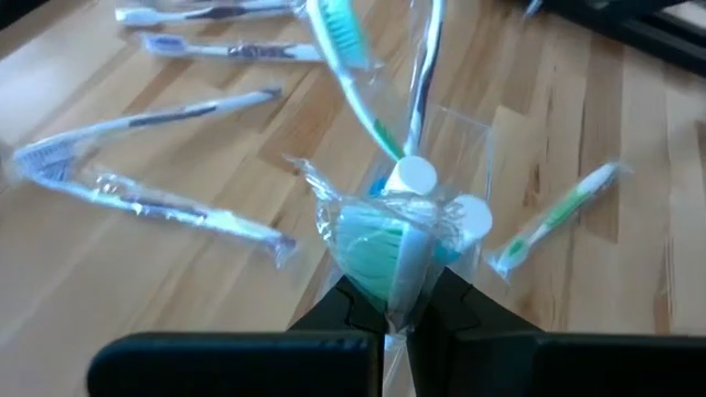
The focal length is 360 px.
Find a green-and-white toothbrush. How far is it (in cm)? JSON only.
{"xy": [594, 183], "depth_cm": 32.1}
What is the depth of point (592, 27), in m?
0.448
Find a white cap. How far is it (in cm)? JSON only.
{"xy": [413, 176], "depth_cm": 17.7}
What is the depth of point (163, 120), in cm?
26.6
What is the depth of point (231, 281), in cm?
23.0
